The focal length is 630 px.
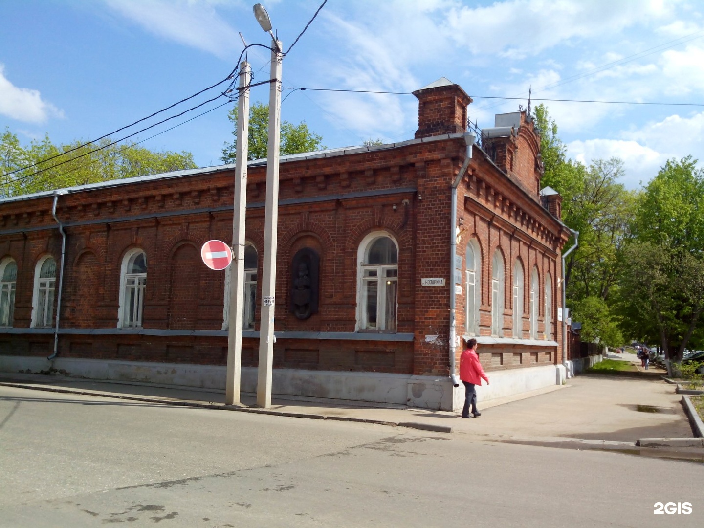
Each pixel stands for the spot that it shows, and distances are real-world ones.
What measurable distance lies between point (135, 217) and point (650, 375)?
2766cm

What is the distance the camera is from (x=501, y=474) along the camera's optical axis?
7.42 m

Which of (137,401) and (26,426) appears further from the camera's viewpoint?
(137,401)

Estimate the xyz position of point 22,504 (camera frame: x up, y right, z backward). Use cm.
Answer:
(-214, -293, -561)

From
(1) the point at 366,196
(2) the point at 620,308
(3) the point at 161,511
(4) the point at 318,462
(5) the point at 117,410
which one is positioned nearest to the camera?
(3) the point at 161,511

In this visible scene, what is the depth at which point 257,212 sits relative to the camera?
54.7ft

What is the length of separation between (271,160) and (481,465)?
794 centimetres

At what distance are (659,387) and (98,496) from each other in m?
22.7

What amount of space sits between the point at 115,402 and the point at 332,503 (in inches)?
375

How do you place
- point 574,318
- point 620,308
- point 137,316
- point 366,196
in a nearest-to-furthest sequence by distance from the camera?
point 366,196 → point 137,316 → point 620,308 → point 574,318

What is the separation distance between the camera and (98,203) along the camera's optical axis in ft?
64.0

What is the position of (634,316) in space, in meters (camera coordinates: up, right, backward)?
(-2.72, 14.77, -32.97)

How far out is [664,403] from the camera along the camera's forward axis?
17219 mm

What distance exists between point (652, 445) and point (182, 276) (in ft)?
41.5

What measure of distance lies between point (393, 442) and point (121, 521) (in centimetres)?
527

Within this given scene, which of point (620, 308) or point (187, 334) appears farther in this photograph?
point (620, 308)

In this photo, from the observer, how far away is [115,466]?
7164mm

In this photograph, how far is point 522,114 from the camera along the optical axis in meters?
19.8

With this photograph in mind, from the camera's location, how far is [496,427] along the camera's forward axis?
1160 centimetres

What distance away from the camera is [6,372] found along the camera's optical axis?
20594 millimetres

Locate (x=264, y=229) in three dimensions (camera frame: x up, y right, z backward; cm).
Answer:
(80, -199, -1438)

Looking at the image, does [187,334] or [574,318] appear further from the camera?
[574,318]

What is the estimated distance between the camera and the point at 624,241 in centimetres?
4369
